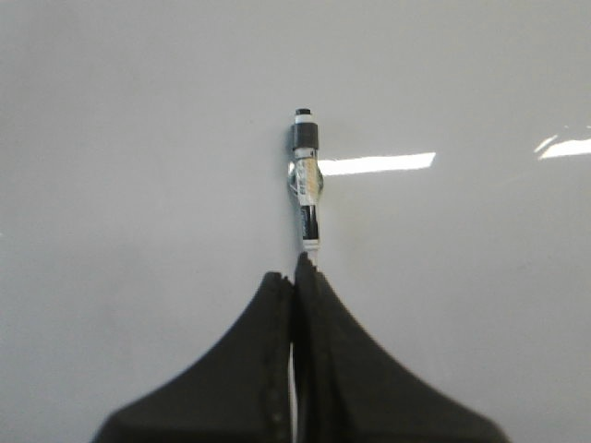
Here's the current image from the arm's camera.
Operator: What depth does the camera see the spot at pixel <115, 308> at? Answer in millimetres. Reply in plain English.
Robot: It's about 389 millimetres away.
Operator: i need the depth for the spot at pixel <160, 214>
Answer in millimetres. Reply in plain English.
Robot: Depth: 391 millimetres.
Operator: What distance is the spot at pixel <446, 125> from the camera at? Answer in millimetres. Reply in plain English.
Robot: Around 407 millimetres.
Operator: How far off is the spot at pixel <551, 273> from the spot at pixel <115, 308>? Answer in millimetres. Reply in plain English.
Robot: They're about 387 millimetres apart.
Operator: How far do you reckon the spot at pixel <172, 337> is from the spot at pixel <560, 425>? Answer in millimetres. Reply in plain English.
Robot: I get 359 millimetres.
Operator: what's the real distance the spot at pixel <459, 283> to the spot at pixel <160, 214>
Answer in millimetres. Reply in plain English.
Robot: Best guess: 272 millimetres.
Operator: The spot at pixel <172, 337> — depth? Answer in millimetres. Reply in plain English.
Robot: 392 millimetres.
